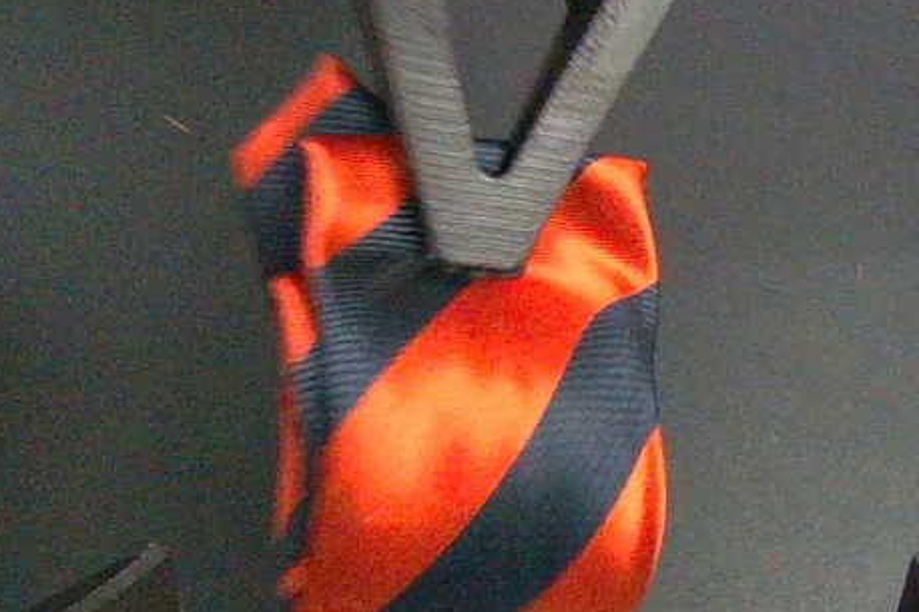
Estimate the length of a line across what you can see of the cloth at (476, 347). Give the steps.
Real size ≈ 5.8 cm
Opposite edges: (282, 369), (655, 328)
Size in pixels = sqrt((655 - 282)^2 + (369 - 328)^2) = 375 px
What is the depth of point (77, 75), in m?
0.270
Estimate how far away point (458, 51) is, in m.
0.288
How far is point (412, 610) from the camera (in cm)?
11.1
